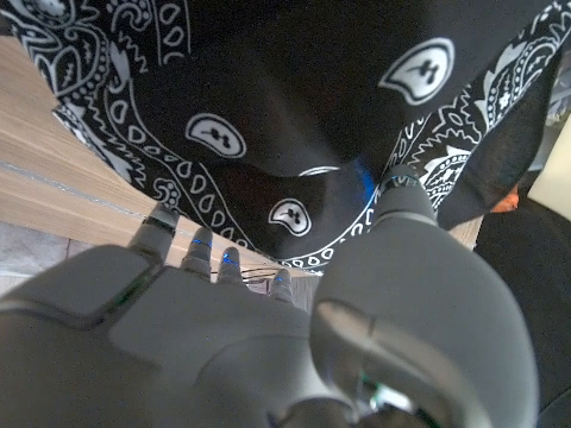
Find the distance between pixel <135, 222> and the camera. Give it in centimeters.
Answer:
Pixel <135, 222> sits about 45.1 centimeters away.
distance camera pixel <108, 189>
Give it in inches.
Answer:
The camera is 13.2 inches from pixel <108, 189>.
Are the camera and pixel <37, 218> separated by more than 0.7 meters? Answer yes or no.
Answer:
no
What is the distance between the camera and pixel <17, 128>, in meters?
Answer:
Around 0.229 meters.
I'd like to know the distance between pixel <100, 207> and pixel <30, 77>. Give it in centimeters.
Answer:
Around 24.8 centimeters, point to point.
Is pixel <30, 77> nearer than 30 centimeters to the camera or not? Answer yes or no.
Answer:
yes
